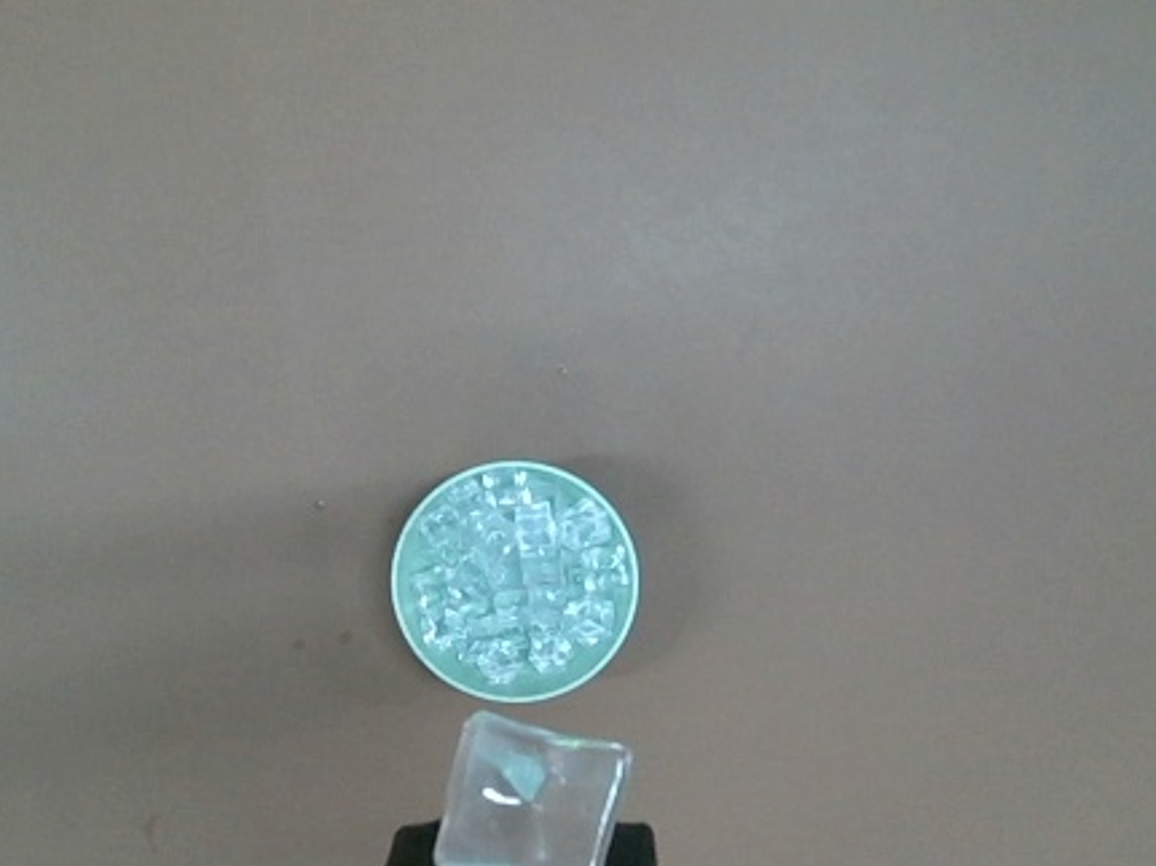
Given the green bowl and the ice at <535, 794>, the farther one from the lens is the green bowl.
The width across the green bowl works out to 13cm.
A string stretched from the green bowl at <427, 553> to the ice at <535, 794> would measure 41cm.
